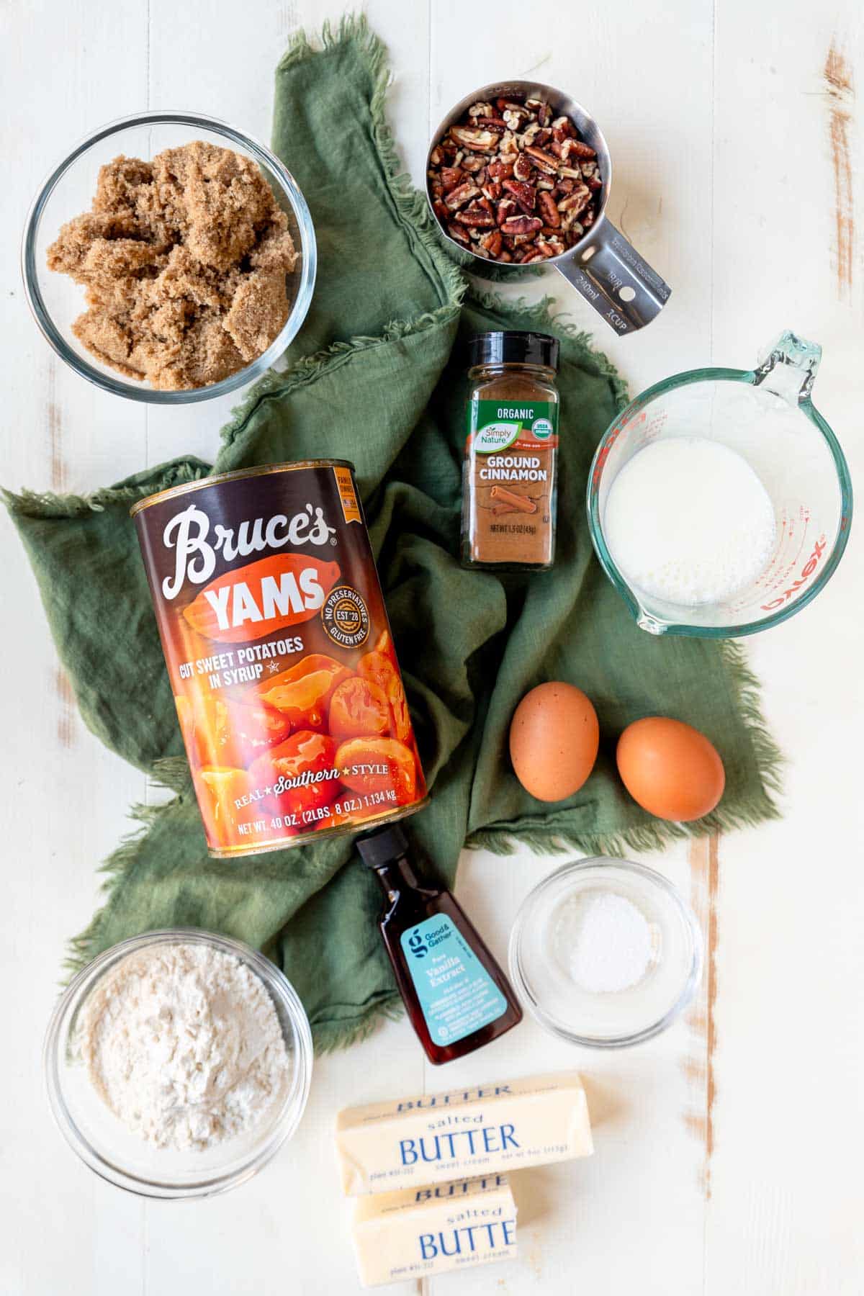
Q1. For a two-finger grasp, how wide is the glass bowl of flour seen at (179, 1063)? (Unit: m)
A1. 0.124 meters

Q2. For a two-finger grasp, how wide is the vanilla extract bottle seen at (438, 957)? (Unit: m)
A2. 0.043 meters

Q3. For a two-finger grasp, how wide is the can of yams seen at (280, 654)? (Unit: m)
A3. 0.090 meters

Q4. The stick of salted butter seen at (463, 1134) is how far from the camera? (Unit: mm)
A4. 559 millimeters

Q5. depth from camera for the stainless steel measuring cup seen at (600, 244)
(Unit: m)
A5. 0.556 meters

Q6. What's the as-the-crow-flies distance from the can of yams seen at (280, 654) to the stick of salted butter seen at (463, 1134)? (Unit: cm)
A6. 24.9 centimeters

